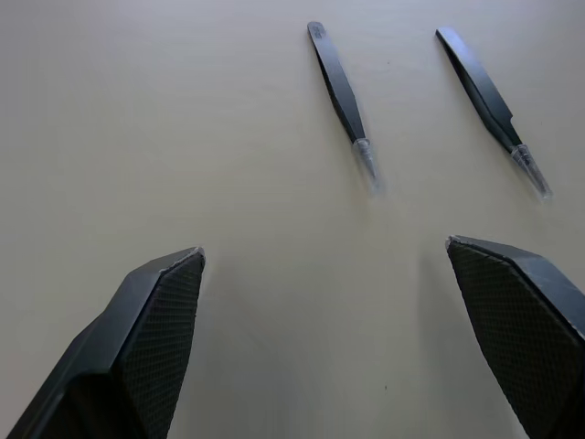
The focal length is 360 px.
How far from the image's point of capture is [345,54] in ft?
0.54

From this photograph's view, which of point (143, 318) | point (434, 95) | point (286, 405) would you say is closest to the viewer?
point (143, 318)

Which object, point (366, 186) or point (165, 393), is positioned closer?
point (165, 393)

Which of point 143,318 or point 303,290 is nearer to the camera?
point 143,318

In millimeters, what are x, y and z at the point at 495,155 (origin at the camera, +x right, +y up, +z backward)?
(78, 24, -138)

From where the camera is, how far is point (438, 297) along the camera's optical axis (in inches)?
4.17

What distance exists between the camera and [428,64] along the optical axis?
16.6 cm

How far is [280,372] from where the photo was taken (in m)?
0.10

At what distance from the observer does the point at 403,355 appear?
98 mm

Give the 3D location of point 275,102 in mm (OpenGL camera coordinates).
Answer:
(-7, 47, -147)

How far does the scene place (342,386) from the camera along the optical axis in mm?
94

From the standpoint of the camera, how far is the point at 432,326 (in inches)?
3.99

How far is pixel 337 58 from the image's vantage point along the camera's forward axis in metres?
0.16

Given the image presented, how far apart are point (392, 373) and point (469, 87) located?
0.13 metres

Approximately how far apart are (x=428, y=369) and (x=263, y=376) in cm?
4.4

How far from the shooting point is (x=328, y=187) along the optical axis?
126 millimetres

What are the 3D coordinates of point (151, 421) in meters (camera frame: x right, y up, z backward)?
(-0.025, -0.036, -0.064)

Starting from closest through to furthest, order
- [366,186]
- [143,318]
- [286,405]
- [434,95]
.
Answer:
[143,318], [286,405], [366,186], [434,95]

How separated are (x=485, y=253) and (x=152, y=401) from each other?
7.6cm

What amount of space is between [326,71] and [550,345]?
0.13 metres

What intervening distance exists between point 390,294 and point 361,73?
0.331 ft

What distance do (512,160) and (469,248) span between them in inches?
2.71
